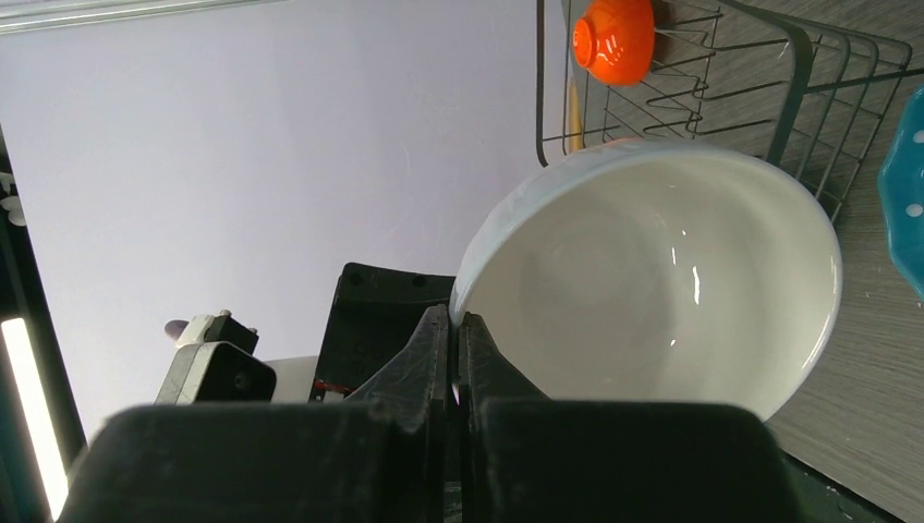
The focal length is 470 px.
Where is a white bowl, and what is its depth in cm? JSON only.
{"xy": [649, 278], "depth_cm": 16.9}
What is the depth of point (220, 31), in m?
0.77
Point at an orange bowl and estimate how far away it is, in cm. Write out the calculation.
Position in the image: (614, 29)
Edge pixels: (572, 42), (654, 42)
Apparent size = 654 - 572 = 82 px
Actual size ≈ 8.9 cm
Distance from the camera = focal length × actual size / apparent size = 470 × 8.9 / 82 = 51.0 cm
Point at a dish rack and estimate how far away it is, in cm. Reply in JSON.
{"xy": [762, 109], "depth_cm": 40.6}
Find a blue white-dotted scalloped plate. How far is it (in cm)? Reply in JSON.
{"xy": [902, 168], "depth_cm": 28.4}
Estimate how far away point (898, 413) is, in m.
0.34
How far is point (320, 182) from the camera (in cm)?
81.2
